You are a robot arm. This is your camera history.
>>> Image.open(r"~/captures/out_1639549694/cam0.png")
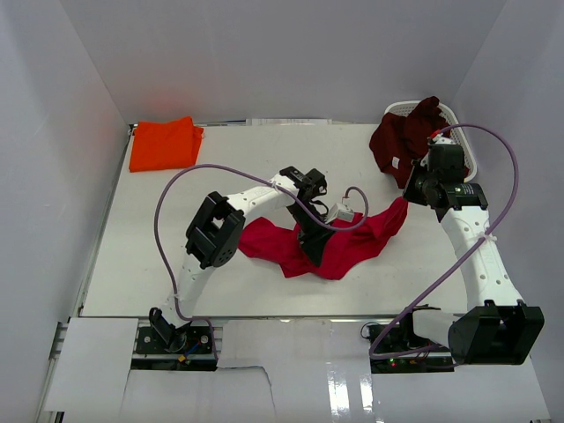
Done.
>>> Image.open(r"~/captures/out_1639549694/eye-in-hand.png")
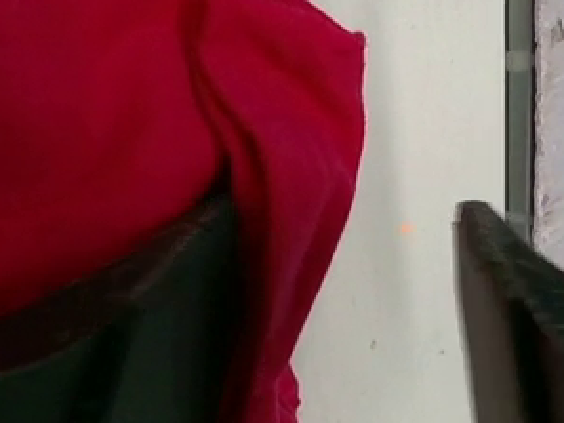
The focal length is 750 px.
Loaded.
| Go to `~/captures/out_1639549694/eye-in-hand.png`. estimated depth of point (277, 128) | 16.1cm. |
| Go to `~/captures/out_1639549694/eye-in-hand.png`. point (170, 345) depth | 10.6cm. |
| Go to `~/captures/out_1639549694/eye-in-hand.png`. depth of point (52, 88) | 14.3cm. |
